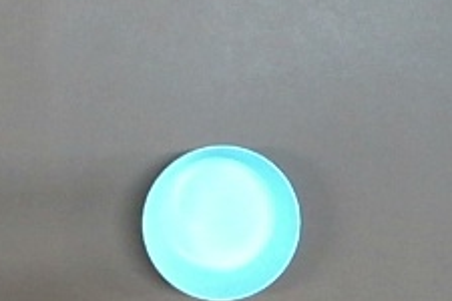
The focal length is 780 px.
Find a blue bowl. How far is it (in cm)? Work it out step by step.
Location: (223, 223)
Edge pixels: (141, 223), (302, 223)
Apparent size = 302 - 141 = 161 px
True size: about 12.3 cm
Distance = focal length * true size / apparent size = 780 * 12.3 / 161 = 59.6 cm
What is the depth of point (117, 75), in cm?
60.7
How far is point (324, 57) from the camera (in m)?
0.606
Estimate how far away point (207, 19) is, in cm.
60.3
